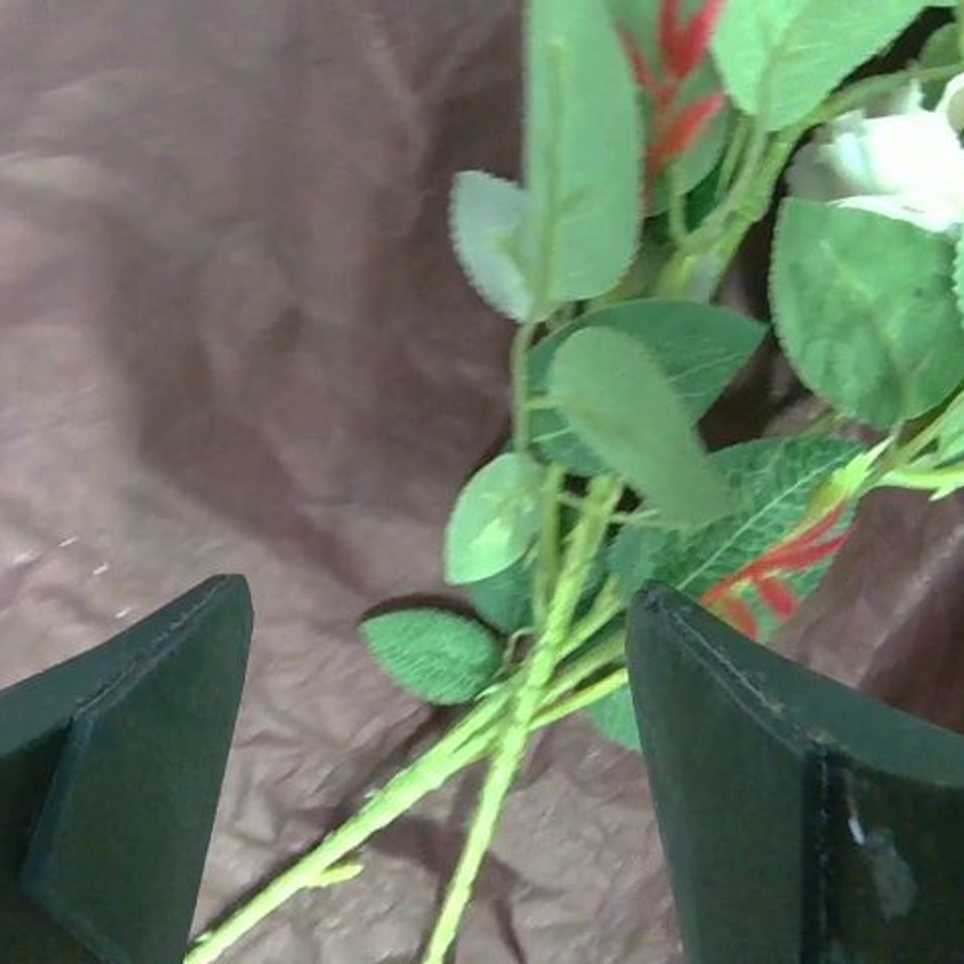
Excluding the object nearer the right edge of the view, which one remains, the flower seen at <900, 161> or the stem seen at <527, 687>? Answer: the stem
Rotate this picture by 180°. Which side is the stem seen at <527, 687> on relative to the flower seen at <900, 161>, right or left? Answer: right
